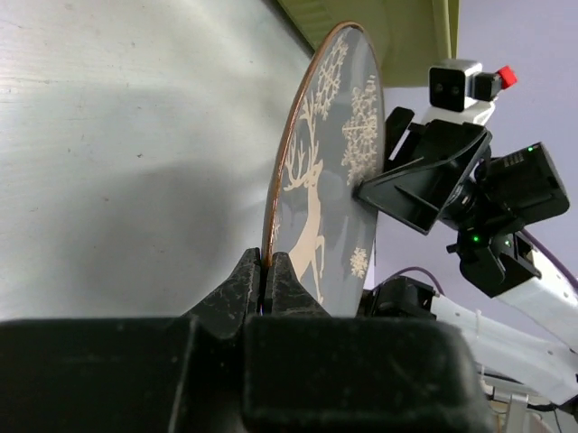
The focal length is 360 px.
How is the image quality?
Fairly clear, slightly soft
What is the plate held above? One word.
Table
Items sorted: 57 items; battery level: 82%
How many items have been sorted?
57 items have been sorted.
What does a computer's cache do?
It keeps frequently used data close at hand so it can be accessed faster.
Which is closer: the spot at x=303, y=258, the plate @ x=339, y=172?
The spot at x=303, y=258
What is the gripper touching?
The gripper is holding the rim of a grey plate with a deer design.
